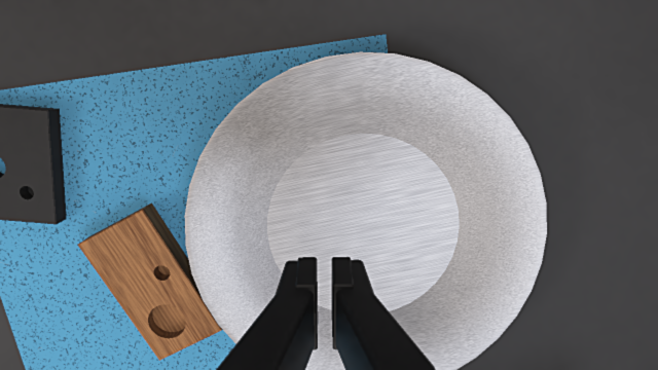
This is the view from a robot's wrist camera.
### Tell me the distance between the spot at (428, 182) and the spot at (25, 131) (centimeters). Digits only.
21.0

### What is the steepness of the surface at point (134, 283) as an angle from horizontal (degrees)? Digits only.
0

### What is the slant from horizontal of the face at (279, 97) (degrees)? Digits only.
24

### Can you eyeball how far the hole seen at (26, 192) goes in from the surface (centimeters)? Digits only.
0.7

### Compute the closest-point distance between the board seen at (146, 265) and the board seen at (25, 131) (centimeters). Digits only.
1.5

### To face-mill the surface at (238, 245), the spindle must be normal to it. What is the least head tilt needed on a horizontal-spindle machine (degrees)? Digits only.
66

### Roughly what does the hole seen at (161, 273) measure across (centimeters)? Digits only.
0.9

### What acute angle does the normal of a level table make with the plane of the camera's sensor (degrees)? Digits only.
76

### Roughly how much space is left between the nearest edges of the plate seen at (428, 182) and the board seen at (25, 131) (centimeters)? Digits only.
7.3

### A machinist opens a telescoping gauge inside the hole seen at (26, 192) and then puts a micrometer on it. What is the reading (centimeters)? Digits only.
0.8

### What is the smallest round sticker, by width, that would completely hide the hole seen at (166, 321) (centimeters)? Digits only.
2.1

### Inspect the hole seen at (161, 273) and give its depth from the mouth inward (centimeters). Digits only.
0.7

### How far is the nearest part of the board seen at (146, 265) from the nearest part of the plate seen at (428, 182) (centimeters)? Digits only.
0.9

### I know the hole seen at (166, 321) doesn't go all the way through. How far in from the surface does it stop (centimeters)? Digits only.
0.6

